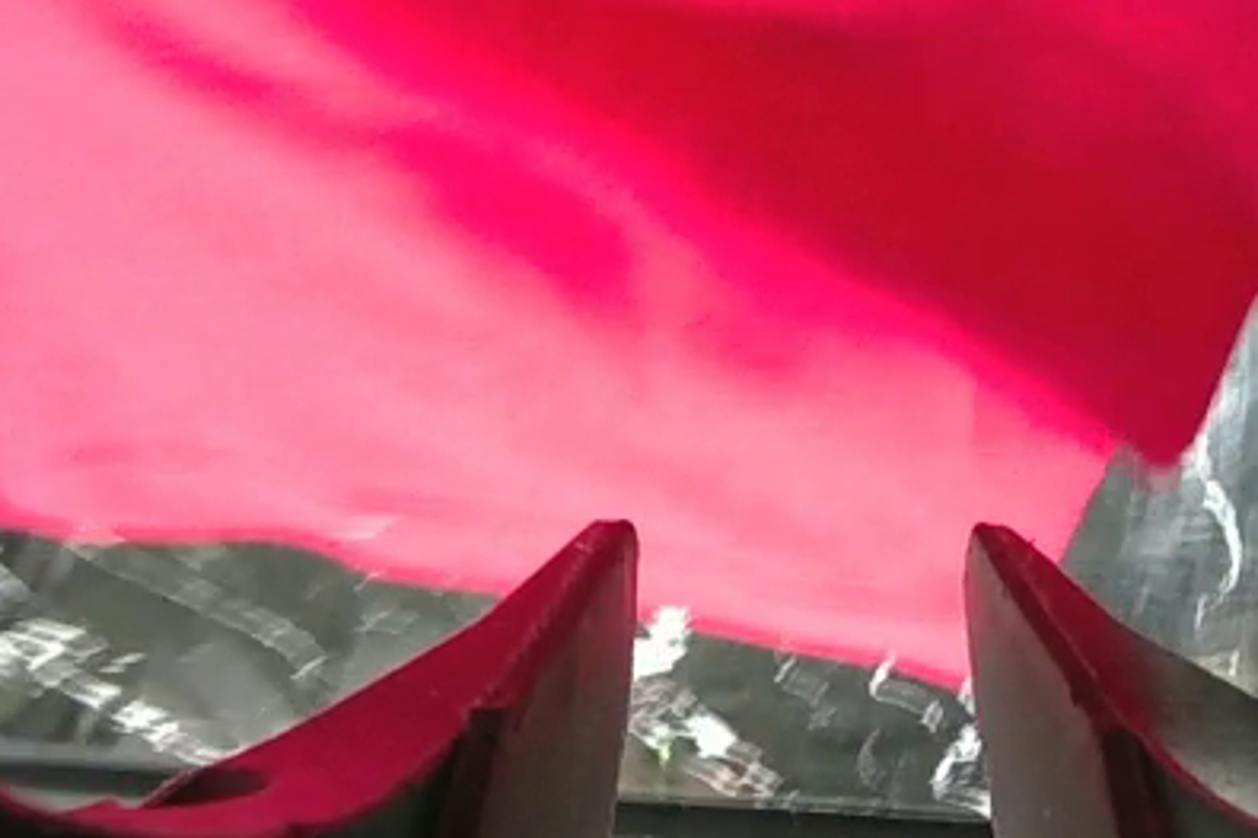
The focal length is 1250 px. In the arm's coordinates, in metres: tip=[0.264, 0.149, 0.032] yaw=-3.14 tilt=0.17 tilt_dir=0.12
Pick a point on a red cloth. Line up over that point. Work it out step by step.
Red cloth: at (428, 90)
Spot straight below the gripper: (826, 409)
Offset right in the picture ≈ -0.042 m
Offset up in the picture ≈ 0.048 m
Picture right, in the arm's axes = (cos(yaw), sin(yaw)) = (cos(-3.14), sin(-3.14)) = (-1.000, -0.002)
Picture up, in the arm's axes = (-sin(yaw), cos(yaw)) = (0.002, -1.000)
Move = offset right · picture right + offset up · picture up = -0.042 · (-1.000, -0.002) + 0.048 · (0.002, -1.000) = (0.042, -0.048) m
New position = tip + move = (0.264, 0.149) + (0.042, -0.048) = (0.306, 0.101) m
Length of the move = √(0.042² + (-0.048)²) = 0.064 m
Already lined up (within 0.02 m)? 0.064 ≥ 0.02, so no
